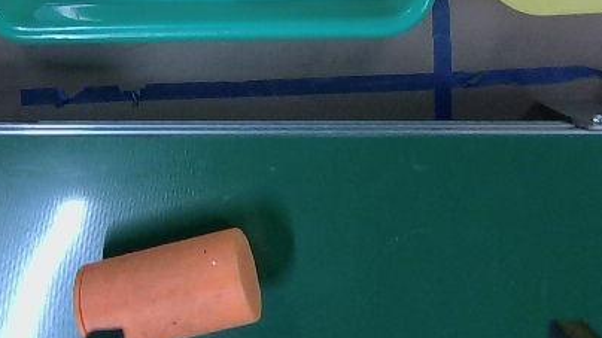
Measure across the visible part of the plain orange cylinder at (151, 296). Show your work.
True size: about 8.6 cm
Edges: (77, 314), (255, 272)
Size in pixels = sqrt((255 - 77)^2 + (314 - 272)^2) = 183 px
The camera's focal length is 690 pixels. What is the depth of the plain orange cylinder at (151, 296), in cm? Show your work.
Depth = focal length * true size / size in pixels = 690 * 8.6 / 183 = 32.4 cm
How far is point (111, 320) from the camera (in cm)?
32.5
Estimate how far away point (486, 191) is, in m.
0.34
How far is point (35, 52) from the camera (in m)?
0.41
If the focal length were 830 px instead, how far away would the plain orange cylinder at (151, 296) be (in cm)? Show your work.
Depth = focal length * true size / size in pixels = 830 * 8.6 / 183 = 39.0 cm
